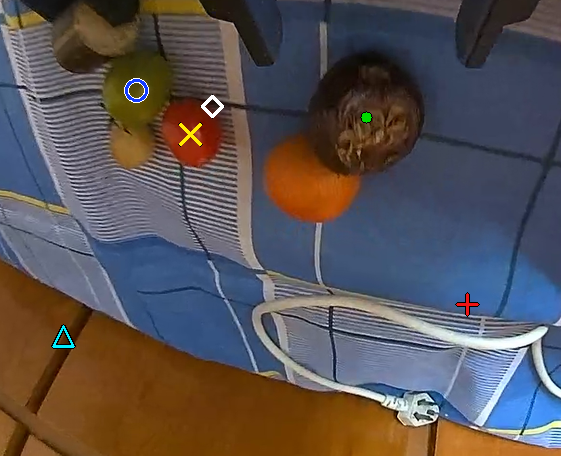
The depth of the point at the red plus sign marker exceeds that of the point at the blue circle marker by 3 centimetres.
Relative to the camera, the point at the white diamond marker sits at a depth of 18 centimetres.
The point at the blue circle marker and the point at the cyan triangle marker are 38 centimetres apart.
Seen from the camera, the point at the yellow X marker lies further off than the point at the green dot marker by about 5 centimetres.
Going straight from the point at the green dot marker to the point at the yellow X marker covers 8 centimetres.
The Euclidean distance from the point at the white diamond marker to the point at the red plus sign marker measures 15 centimetres.
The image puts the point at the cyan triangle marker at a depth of 43 centimetres.
